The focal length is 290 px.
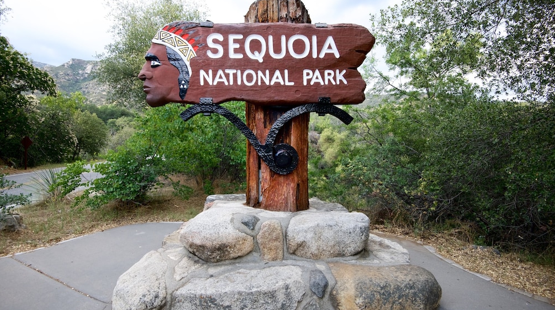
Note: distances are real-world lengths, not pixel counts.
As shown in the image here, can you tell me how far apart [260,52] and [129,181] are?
4135mm

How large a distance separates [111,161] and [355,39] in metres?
4.89

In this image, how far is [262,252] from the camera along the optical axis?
2284mm

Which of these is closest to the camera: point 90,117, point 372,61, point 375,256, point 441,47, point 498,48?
point 375,256

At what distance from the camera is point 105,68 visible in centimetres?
1192

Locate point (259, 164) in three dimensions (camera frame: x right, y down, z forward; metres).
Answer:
(-0.18, 0.10, 2.84)

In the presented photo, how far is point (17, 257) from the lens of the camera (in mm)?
3319

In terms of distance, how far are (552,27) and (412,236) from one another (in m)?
3.36

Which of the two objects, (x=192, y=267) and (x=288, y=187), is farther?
(x=288, y=187)

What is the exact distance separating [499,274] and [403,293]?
2119 mm

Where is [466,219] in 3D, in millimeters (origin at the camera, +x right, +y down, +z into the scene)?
(3195, 1090, 4874)

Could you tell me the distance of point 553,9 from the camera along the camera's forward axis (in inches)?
139

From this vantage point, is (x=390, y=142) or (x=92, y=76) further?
(x=92, y=76)

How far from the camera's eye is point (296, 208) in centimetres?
272

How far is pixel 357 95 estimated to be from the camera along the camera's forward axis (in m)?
2.68

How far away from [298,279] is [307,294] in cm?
12

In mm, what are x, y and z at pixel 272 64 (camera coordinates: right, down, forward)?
(-48, -831, 2615)

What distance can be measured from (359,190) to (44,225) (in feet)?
18.2

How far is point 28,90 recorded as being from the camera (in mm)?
14949

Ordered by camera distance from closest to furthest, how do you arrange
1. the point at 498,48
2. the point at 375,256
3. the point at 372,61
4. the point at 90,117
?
the point at 375,256 → the point at 498,48 → the point at 372,61 → the point at 90,117

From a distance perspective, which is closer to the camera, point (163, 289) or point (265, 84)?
point (163, 289)

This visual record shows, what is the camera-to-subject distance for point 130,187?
537cm

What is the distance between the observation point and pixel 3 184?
414 cm
